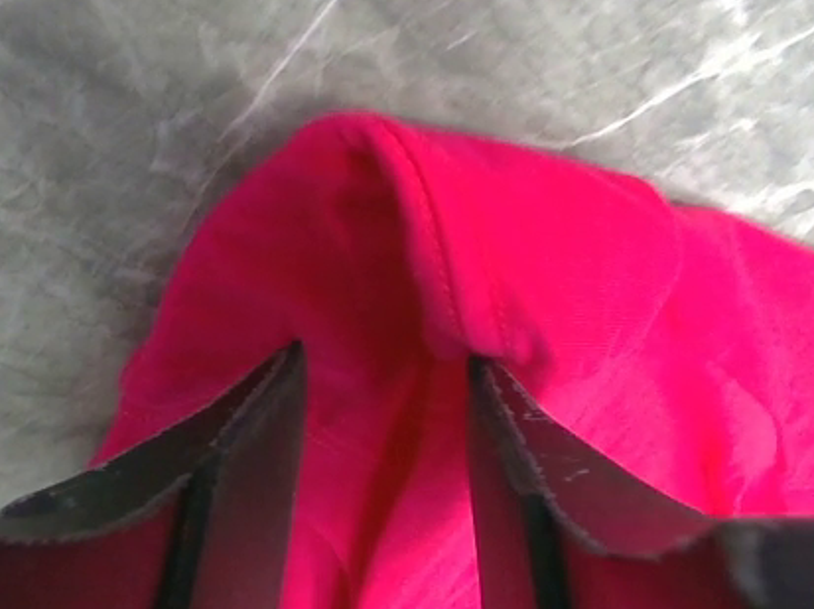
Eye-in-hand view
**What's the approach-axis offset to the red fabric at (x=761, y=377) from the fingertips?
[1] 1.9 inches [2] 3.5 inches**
1

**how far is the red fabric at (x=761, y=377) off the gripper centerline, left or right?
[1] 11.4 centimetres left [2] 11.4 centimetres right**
2

